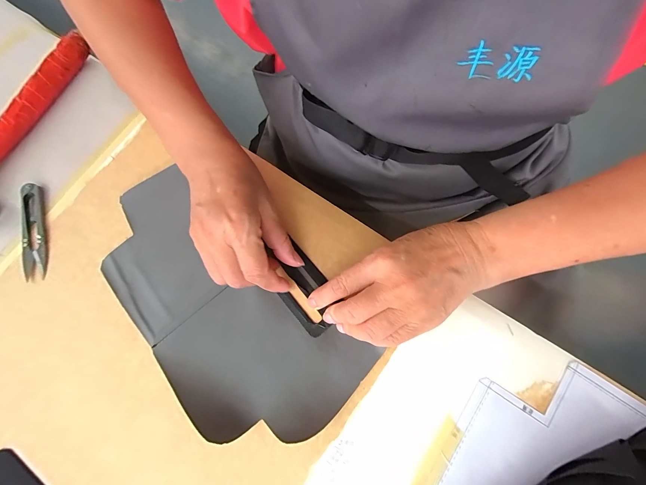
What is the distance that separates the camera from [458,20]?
16.1 cm

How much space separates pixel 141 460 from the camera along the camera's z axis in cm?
25.4

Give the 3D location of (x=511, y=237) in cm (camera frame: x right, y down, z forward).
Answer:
(14.2, -0.4, 22.2)

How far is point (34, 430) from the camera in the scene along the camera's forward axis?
258 millimetres

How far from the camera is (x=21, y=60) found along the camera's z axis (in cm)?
39.7

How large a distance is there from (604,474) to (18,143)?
0.609 m

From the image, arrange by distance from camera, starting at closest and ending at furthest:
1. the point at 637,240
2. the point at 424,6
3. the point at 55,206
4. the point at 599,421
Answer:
the point at 424,6 < the point at 637,240 < the point at 599,421 < the point at 55,206

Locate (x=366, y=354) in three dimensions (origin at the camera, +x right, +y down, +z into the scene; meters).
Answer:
(0.039, 0.101, 0.265)

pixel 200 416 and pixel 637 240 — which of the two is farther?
pixel 200 416

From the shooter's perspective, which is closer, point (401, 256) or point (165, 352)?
point (401, 256)

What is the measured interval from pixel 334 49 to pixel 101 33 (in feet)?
0.705

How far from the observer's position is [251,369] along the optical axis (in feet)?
0.882

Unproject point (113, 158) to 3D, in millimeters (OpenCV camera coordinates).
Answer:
(-231, -92, 325)

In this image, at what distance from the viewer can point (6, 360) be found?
0.277 metres

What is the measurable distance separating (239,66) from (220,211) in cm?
139.4

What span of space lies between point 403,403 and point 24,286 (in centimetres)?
38.0

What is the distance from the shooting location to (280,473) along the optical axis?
24.6 cm

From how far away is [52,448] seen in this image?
0.841 feet

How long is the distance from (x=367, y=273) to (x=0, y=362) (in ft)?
1.152

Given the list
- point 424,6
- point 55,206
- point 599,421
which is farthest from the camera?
point 55,206

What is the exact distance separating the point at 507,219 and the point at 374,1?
0.176 metres

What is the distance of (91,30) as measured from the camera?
0.254 m

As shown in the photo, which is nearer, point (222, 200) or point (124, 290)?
point (222, 200)
